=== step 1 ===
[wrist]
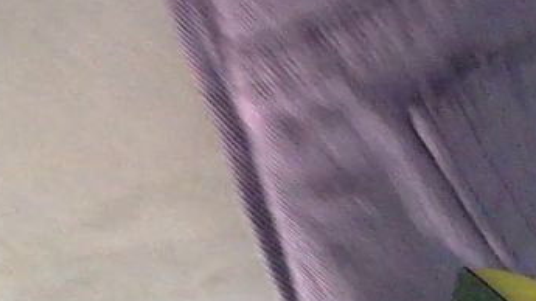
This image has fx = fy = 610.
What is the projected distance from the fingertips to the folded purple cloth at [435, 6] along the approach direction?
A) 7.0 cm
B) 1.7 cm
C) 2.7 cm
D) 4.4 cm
A
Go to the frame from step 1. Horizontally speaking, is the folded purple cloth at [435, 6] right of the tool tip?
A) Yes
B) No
A
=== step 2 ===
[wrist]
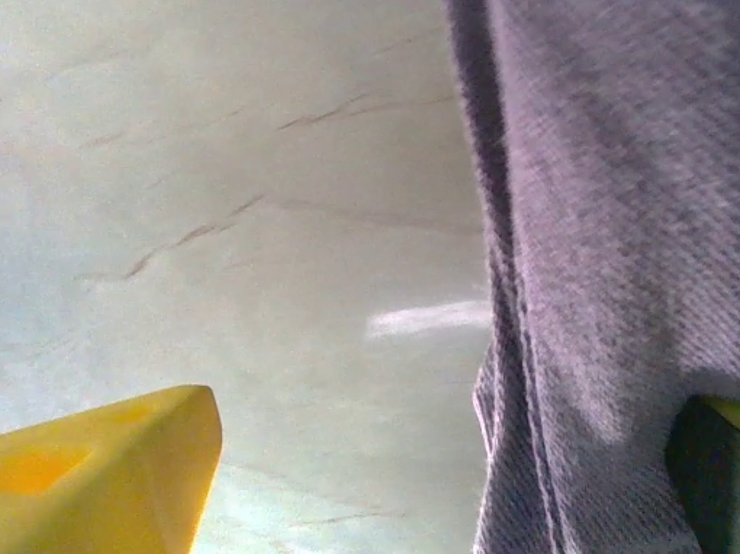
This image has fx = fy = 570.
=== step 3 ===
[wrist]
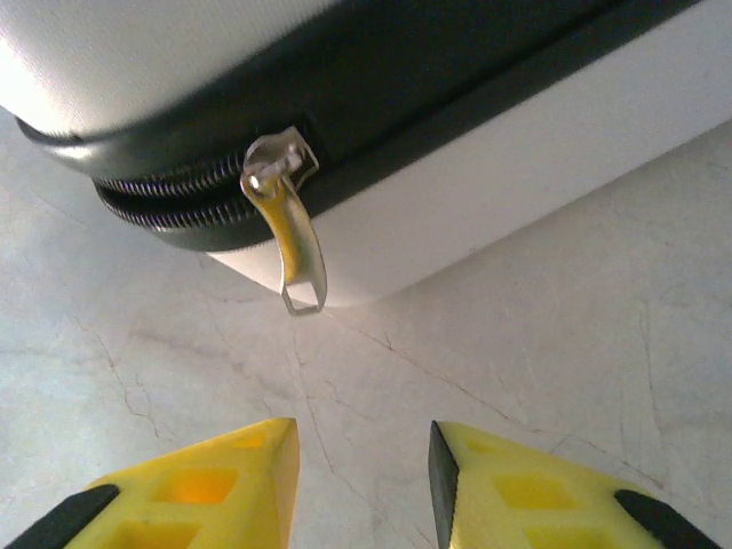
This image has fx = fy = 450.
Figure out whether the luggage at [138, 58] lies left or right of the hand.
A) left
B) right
A
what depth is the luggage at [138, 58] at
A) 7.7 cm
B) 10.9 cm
A
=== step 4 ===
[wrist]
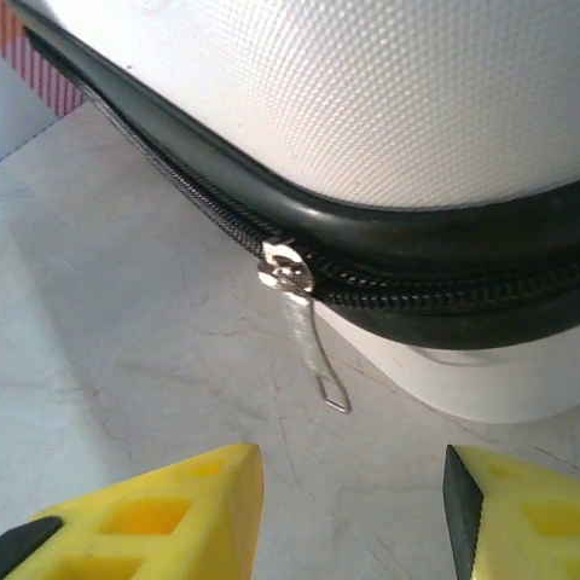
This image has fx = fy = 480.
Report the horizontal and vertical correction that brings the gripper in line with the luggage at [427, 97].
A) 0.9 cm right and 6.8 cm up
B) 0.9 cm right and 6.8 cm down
A
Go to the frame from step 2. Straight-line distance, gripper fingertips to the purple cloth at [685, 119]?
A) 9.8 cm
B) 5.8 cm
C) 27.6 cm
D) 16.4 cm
B
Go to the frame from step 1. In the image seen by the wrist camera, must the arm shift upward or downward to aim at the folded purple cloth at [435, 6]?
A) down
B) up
B
